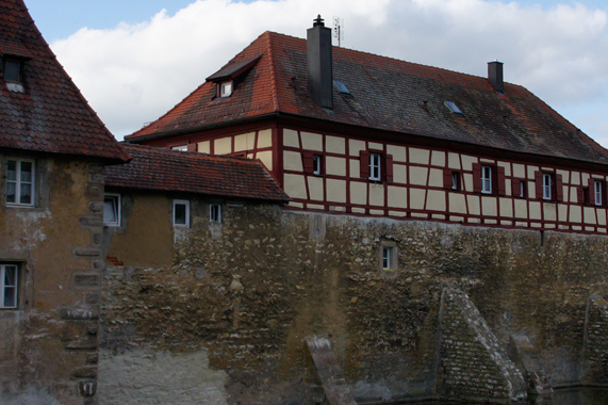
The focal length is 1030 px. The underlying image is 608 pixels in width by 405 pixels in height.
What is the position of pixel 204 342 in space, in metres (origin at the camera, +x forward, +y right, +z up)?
(21.06, -2.02, -2.85)

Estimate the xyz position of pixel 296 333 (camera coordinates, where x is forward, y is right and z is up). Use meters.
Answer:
(22.91, -0.17, -2.89)

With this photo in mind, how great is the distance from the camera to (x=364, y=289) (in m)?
24.6

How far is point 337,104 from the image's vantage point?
2525cm

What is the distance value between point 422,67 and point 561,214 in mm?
6018

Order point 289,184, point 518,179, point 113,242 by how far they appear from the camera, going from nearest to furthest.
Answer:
point 113,242
point 289,184
point 518,179

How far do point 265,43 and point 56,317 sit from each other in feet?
38.6

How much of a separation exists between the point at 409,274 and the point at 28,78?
11.9m

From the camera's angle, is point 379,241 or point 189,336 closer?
point 189,336

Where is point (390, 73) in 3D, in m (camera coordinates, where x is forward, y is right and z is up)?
(28.52, 2.39, 3.58)

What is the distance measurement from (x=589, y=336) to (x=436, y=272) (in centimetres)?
712

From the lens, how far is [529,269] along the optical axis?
2923 cm

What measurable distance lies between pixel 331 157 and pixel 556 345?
10.2 m

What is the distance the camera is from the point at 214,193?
69.1 feet

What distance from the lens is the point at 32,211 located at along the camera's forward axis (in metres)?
16.5

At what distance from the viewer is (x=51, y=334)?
16.6 metres

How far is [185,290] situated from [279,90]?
19.2 feet

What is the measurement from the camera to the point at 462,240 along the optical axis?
1071 inches

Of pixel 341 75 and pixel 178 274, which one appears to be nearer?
pixel 178 274

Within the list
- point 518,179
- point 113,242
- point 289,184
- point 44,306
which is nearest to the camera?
point 44,306

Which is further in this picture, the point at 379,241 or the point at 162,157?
the point at 379,241

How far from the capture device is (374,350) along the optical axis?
2475 centimetres

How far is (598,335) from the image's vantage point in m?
30.6
